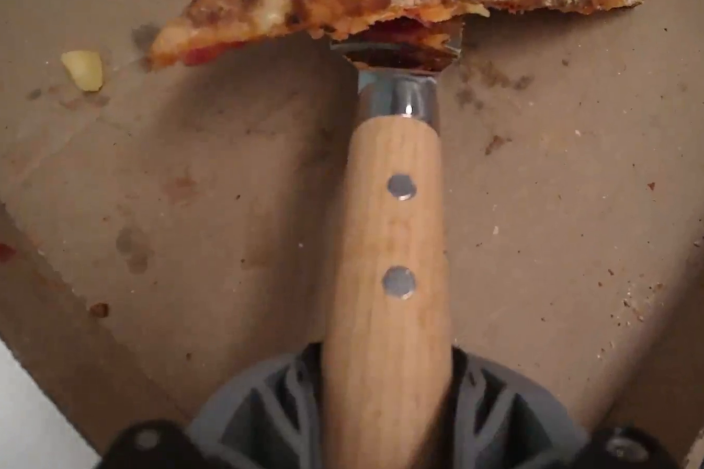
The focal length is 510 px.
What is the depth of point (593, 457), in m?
0.074
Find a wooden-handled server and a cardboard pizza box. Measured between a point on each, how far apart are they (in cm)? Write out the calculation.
Wooden-handled server: at (389, 336), depth ≈ 10.4 cm
Cardboard pizza box: at (640, 160), depth ≈ 19.9 cm
Difference across the image ≈ 11.1 cm
Depth difference = 19.9 - 10.4 = 9.5 cm
Straight-line distance = √(difference across the image² + depth difference²) = √(11.1² + 9.5²) = 14.6 cm
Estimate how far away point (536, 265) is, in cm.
17.8
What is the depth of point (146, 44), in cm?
19.7
